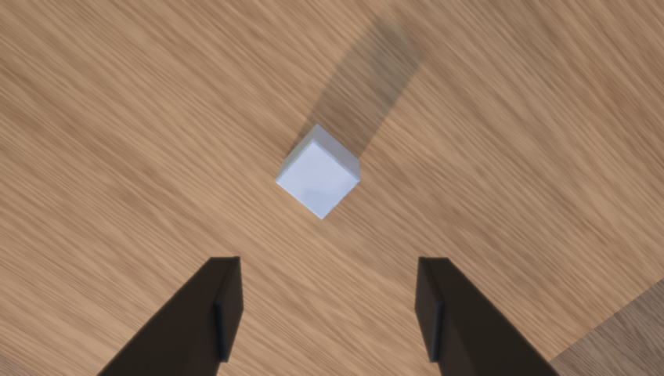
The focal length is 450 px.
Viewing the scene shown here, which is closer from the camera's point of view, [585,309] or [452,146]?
[452,146]

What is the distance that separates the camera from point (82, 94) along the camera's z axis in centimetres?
23.0

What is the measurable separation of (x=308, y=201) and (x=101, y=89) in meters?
0.122

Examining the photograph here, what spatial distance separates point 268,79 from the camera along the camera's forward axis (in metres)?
0.224

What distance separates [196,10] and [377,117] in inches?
4.00

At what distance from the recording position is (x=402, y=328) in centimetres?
27.5

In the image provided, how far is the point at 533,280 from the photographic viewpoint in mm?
261

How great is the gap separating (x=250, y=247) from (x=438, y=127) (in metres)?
0.123

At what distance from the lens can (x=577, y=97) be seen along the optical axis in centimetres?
22.3

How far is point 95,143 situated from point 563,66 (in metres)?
0.242

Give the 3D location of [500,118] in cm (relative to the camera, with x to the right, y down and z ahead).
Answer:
(8.6, -3.5, 22.8)

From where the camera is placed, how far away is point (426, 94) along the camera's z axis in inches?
8.85

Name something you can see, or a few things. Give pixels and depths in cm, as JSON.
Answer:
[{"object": "block", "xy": [319, 171], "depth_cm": 20.5}]

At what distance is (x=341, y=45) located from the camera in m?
0.218

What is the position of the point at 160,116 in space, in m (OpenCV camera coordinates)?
(-0.089, -0.037, 0.233)

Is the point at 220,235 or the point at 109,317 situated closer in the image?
the point at 220,235

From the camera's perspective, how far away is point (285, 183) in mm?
208
